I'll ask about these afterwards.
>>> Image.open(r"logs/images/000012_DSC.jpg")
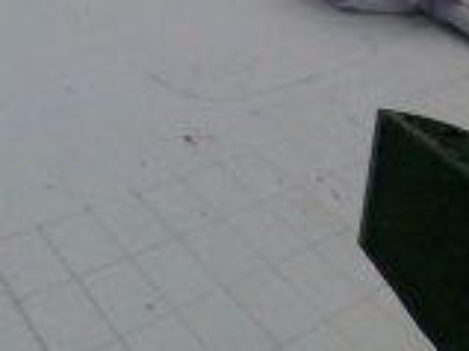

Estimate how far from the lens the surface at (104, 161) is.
About 0.24 meters
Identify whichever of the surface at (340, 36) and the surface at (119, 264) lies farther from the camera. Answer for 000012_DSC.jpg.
The surface at (340, 36)
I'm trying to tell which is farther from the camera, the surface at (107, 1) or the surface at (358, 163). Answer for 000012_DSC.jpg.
The surface at (107, 1)
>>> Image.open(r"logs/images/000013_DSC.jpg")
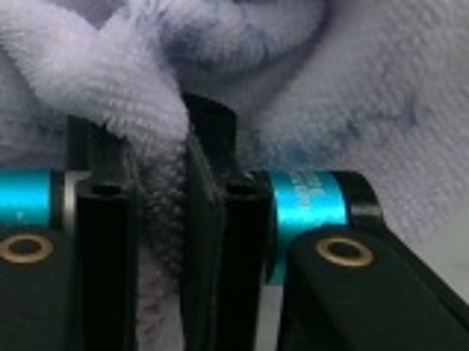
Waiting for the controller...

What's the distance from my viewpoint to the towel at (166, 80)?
About 0.09 meters
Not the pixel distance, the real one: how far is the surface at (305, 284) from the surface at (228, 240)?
About 0.01 meters
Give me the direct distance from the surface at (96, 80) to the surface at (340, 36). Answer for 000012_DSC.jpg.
About 0.16 meters
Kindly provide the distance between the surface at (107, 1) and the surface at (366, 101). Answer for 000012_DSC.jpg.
About 0.15 meters
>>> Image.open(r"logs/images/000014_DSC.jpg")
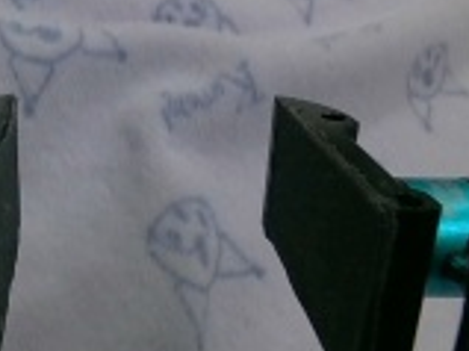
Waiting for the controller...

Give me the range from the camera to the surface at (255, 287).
About 0.13 meters
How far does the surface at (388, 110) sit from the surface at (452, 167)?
About 0.02 meters
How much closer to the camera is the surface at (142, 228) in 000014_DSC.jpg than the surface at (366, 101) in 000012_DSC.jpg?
0.19 meters
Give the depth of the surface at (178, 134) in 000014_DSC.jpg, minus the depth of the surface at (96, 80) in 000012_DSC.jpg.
-0.13 meters
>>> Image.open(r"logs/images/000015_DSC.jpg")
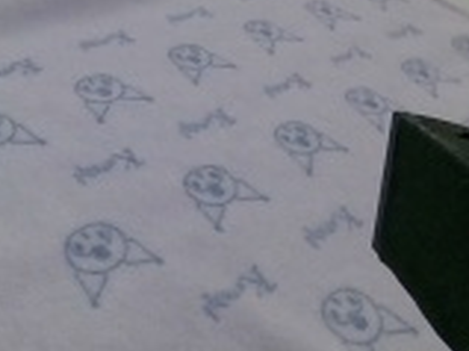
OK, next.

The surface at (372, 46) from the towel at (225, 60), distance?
About 0.09 meters
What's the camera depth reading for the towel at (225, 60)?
About 0.30 meters
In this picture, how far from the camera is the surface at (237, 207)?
About 0.23 meters
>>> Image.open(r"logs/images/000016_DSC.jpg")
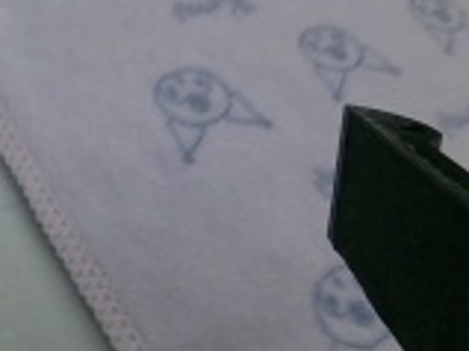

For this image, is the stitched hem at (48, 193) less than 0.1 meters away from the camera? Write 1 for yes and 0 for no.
0
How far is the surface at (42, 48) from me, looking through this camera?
About 0.16 meters
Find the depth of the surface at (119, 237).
About 0.14 meters
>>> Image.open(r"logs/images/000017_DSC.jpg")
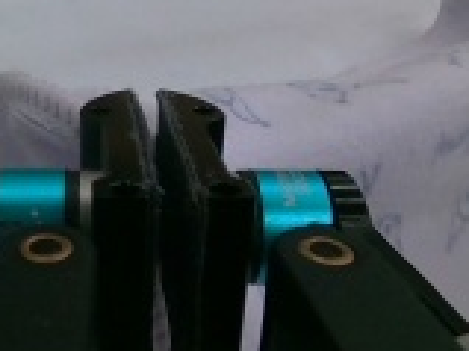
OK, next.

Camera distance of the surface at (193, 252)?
About 0.08 meters
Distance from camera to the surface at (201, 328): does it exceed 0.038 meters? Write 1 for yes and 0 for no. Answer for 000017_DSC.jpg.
1
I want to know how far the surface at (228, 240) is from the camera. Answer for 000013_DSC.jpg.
About 0.08 meters
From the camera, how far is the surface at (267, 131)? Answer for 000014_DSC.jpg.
About 0.17 meters
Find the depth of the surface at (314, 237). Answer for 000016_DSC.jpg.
About 0.16 meters
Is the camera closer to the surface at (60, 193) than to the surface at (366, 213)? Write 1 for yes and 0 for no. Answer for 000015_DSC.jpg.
1
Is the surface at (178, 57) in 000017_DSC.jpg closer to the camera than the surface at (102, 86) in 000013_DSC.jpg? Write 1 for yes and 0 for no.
0
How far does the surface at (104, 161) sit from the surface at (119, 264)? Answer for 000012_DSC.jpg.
About 0.05 meters
